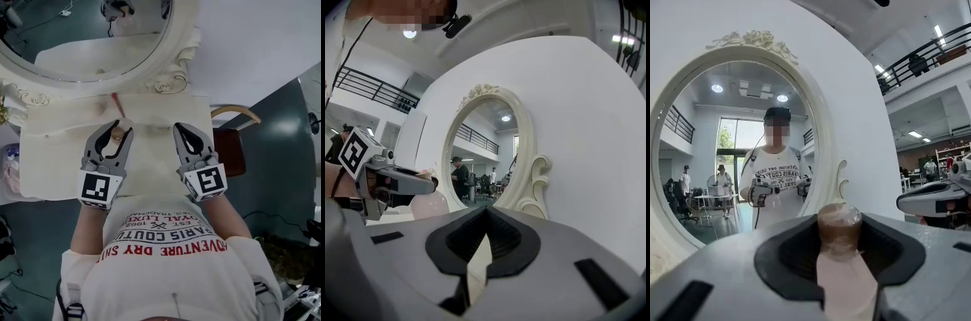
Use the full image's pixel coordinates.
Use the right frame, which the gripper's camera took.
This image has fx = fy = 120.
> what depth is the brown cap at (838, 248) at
7.6 cm
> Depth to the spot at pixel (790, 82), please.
36.8 cm
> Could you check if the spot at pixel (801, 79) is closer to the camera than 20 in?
yes
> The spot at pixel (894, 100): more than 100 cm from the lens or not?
yes
